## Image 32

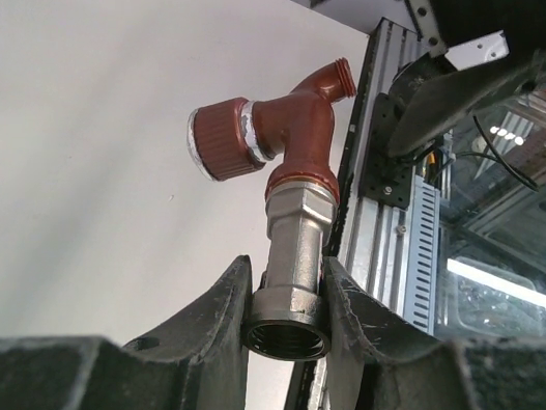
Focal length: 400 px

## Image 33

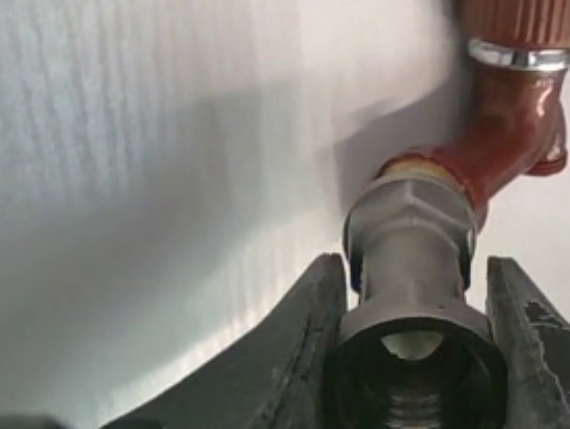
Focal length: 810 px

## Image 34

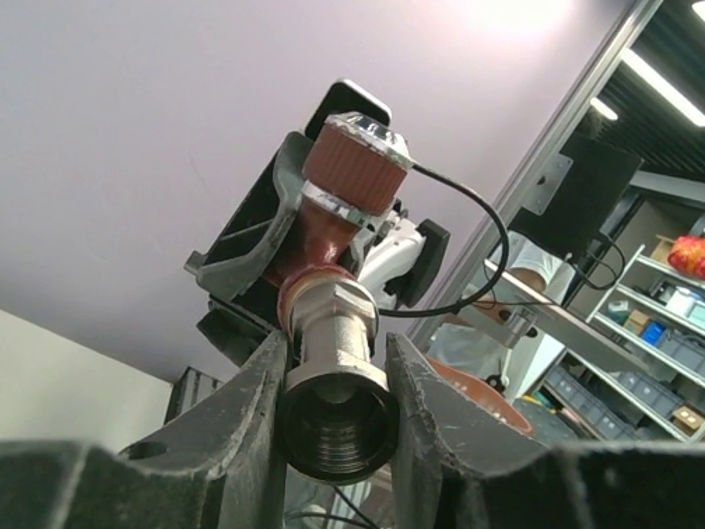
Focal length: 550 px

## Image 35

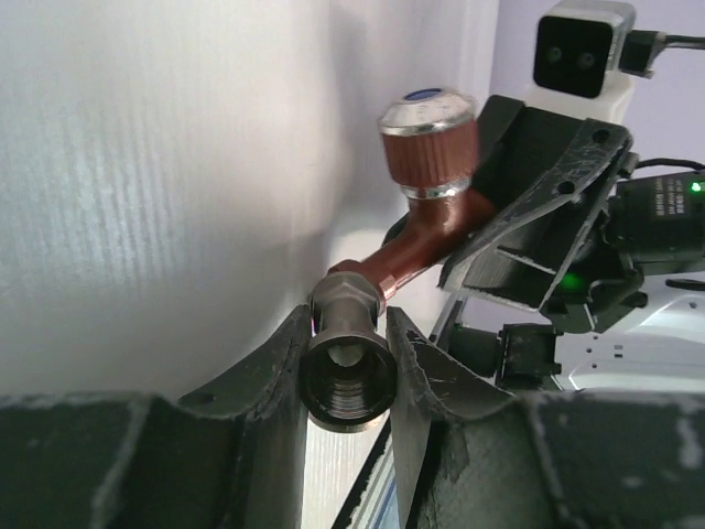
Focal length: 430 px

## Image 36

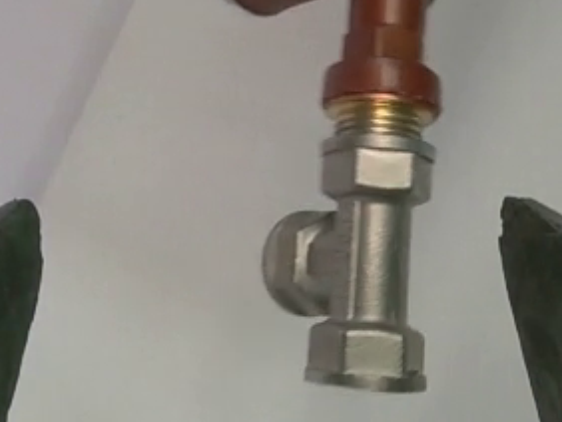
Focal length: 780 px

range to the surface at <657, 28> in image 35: 66.2 cm.
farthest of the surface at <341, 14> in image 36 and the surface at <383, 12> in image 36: The surface at <341, 14> in image 36.
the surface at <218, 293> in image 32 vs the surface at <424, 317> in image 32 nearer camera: The surface at <218, 293> in image 32.
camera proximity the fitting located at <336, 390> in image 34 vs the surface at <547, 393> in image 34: The fitting located at <336, 390> in image 34.
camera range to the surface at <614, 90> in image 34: 445.7 cm.
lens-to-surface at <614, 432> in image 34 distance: 400.3 cm.
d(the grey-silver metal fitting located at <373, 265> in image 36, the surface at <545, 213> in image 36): 3.3 cm.
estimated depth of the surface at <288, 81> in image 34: 77.2 cm.
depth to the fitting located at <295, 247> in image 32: 12.6 cm.
